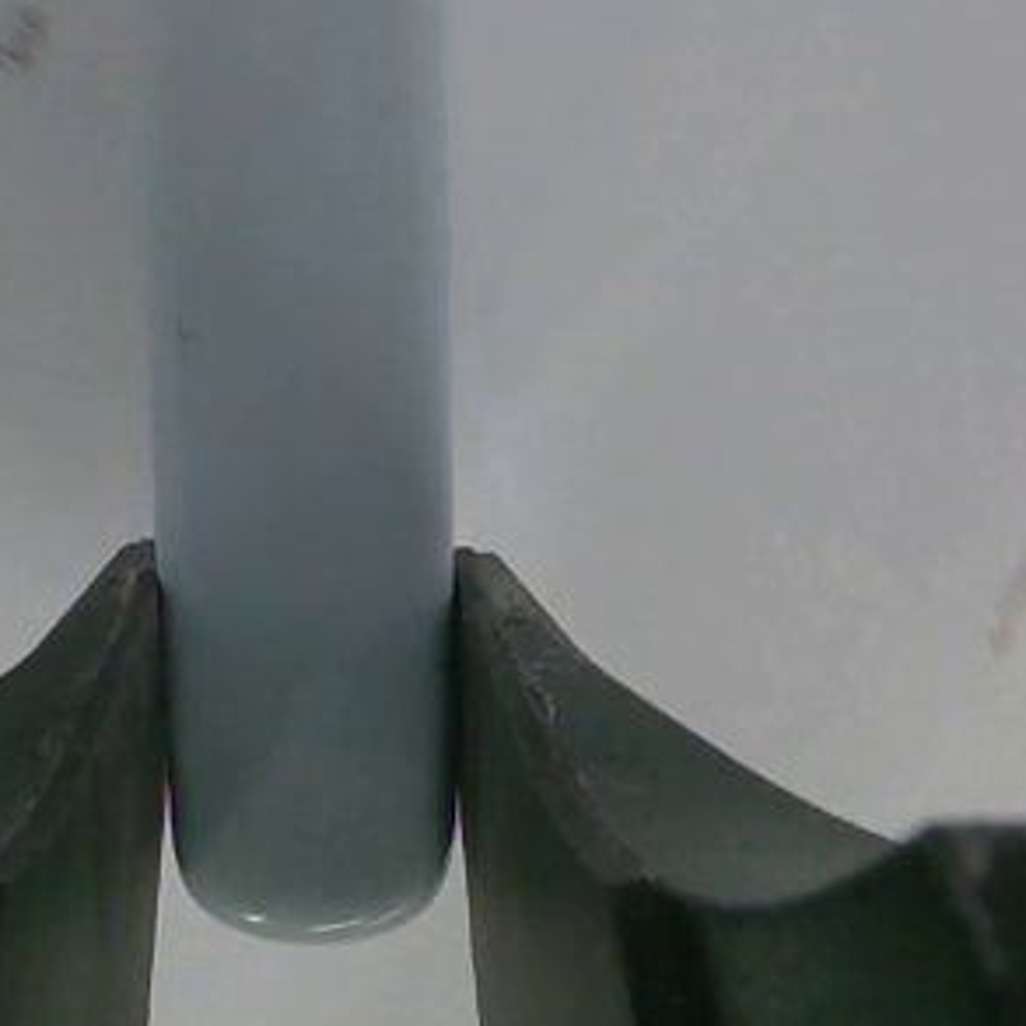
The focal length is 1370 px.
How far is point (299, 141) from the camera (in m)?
0.129
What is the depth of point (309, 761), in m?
0.133
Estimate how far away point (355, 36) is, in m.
0.130
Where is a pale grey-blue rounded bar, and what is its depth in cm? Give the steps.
Position in the image: (299, 253)
Endpoints: (154, 392), (445, 388)
Size in the image = sqrt((445 - 154)^2 + (392 - 388)^2) = 291 px
Real size ≈ 2.8 cm
Depth = focal length * real size / size in the image = 1370 * 2.8 / 291 = 13.2 cm
